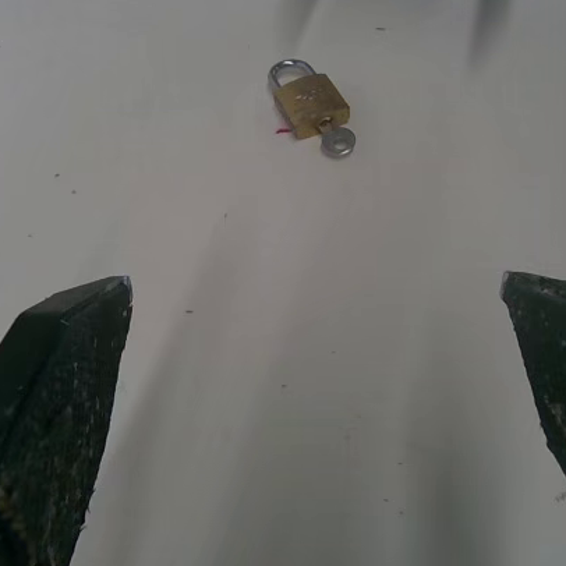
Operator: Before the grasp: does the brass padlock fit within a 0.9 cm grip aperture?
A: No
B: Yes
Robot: A: No
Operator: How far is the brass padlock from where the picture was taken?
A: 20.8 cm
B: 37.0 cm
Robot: A: 20.8 cm
